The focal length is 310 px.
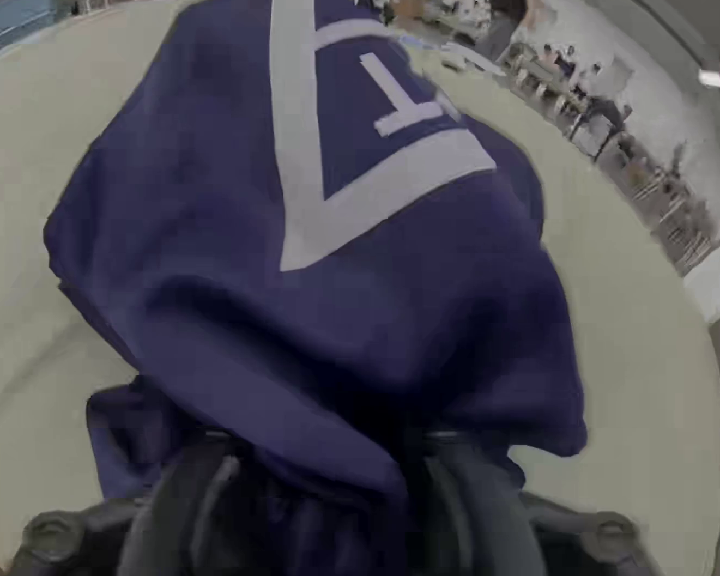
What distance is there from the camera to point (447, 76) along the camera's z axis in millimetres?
597

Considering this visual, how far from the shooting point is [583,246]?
0.367 metres

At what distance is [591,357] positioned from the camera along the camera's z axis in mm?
241

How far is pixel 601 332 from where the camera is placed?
27.3 centimetres
